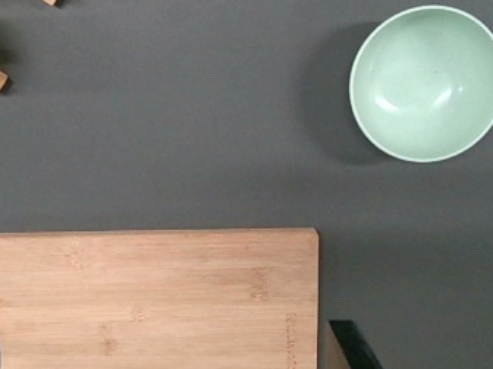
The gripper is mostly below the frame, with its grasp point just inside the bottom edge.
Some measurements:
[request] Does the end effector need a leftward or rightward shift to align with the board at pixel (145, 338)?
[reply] Left
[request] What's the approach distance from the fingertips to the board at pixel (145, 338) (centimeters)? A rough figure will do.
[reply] Roughly 40cm
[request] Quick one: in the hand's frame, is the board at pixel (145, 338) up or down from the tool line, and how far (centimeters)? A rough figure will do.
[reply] Down 17cm
